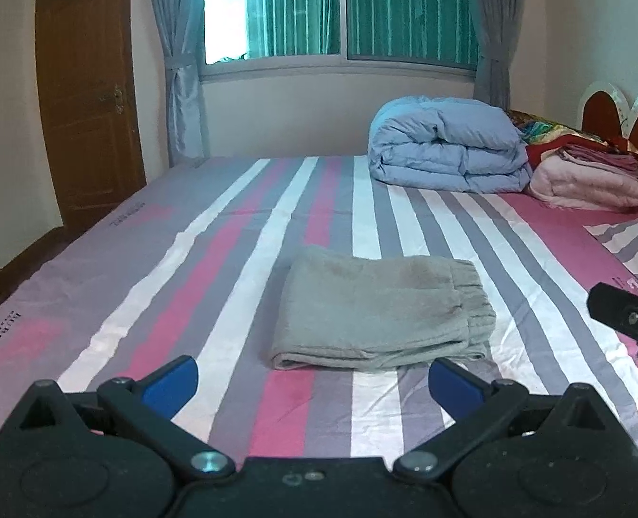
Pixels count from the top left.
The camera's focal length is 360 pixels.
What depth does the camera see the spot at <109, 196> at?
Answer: 2.052 metres
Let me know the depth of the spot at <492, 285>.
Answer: 0.578 metres
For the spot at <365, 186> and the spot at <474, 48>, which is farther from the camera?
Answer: The spot at <474, 48>
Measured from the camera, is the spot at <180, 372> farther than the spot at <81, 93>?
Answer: No
